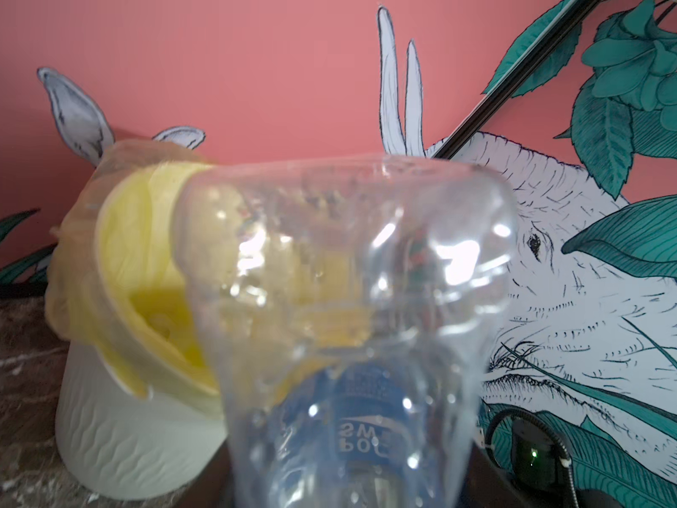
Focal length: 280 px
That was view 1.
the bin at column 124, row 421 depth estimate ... 22.0 cm
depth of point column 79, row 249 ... 18.2 cm
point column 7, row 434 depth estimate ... 31.9 cm
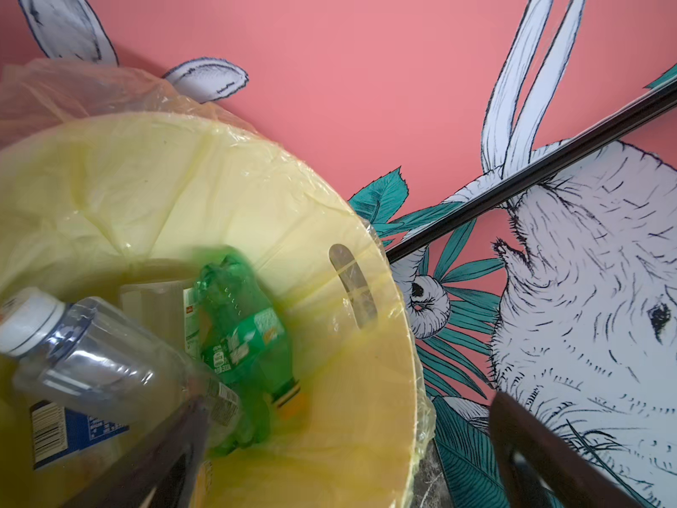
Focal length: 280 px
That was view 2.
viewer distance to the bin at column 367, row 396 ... 24.8 cm
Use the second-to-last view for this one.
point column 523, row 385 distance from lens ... 67.8 cm
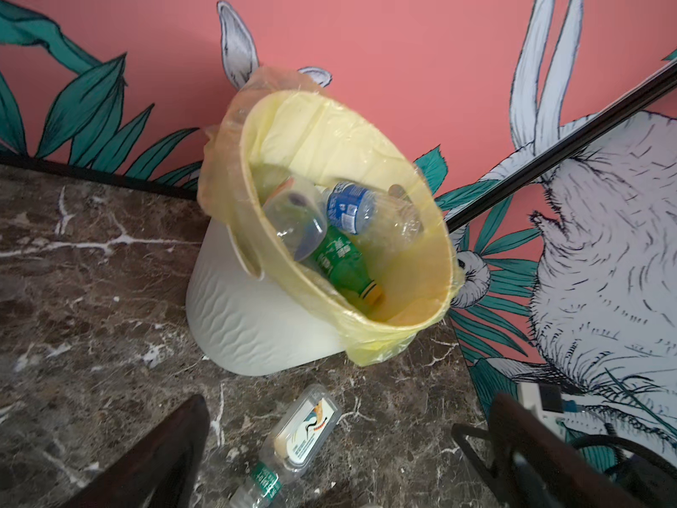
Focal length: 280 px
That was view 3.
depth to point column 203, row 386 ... 40.1 cm
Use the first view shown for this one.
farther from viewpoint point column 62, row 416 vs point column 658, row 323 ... point column 658, row 323
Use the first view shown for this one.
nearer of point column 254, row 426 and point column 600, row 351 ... point column 254, row 426
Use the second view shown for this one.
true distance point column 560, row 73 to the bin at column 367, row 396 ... 48.4 cm
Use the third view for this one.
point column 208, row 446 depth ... 37.5 cm
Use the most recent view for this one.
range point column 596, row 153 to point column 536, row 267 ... 27.3 cm
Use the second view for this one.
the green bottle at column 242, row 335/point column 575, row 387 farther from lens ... point column 575, row 387
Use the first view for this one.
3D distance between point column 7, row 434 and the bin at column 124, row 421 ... 22.6 cm
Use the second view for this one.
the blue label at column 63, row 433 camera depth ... 20.3 cm
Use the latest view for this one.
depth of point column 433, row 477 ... 54.8 cm
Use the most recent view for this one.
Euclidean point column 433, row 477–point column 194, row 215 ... 62.9 cm
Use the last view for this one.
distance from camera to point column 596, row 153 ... 62.6 cm
